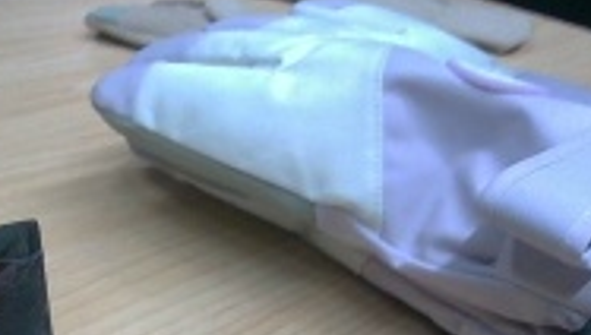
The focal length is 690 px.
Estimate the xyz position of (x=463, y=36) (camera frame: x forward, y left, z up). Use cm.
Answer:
(47.7, -11.5, 8.9)

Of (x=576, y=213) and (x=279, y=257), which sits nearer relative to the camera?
(x=576, y=213)

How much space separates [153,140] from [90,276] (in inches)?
1.96

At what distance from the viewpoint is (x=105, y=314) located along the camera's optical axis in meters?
0.207

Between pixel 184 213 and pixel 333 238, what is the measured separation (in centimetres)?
7.0

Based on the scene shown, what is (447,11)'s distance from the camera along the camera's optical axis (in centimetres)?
51.7

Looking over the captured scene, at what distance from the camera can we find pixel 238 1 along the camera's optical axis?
54.2 centimetres

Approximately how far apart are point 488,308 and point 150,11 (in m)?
0.331

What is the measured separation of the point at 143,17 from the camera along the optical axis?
17.17 inches

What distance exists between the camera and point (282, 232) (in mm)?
255

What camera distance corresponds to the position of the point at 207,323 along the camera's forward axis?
0.676ft

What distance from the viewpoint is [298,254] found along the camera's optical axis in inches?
9.57

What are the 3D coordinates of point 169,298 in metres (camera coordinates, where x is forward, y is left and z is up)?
(0.215, 0.040, -0.042)

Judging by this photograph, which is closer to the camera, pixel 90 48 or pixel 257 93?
pixel 257 93

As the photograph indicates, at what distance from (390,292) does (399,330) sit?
0.014 m

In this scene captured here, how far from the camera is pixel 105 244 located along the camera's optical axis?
24.0cm

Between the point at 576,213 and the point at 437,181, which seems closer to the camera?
the point at 576,213
